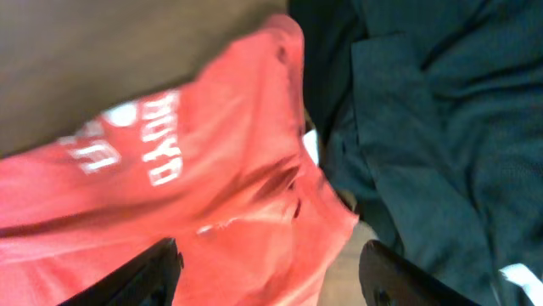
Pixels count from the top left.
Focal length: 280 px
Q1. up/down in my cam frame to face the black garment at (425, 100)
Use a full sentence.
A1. To face the black garment at (425, 100) head-on, the arm should shift in its camera frame up.

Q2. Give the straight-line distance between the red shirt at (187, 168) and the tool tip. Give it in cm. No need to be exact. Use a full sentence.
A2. The distance from the fingertips to the red shirt is 20 centimeters.

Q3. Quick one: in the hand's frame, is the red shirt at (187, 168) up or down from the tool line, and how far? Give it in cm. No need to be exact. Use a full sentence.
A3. In gripper coordinates, the vertical correction needed to align with the red shirt at (187, 168) is 6 centimeters down.

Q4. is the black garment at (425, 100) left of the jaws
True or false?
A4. false

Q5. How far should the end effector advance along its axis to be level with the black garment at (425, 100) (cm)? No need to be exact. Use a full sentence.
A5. Depth-wise, along the approach, the black garment at (425, 100) lies in front of the fingers by 14 centimeters.

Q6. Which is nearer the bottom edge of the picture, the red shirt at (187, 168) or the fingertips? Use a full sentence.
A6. The fingertips are closer to the bottom edge than the red shirt at (187, 168).

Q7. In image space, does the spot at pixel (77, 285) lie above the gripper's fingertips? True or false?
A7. False.

